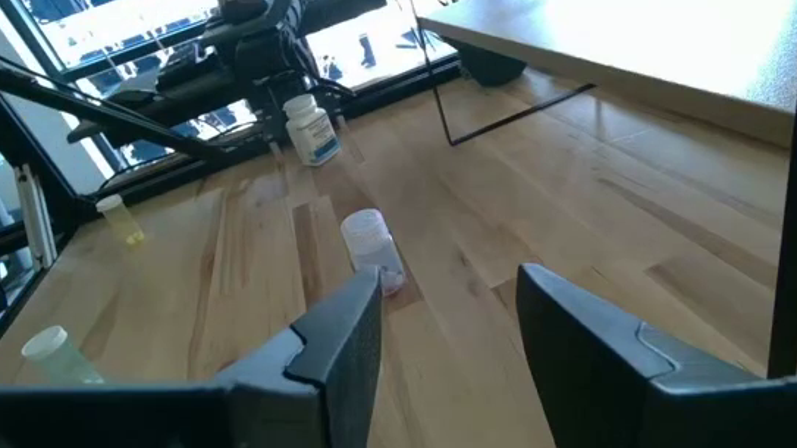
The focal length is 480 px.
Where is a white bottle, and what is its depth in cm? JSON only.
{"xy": [308, 127], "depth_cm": 59.9}
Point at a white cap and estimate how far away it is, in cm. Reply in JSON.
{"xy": [44, 342], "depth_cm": 32.9}
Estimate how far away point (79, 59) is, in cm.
288.8
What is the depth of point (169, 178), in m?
0.703
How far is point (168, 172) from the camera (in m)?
0.718
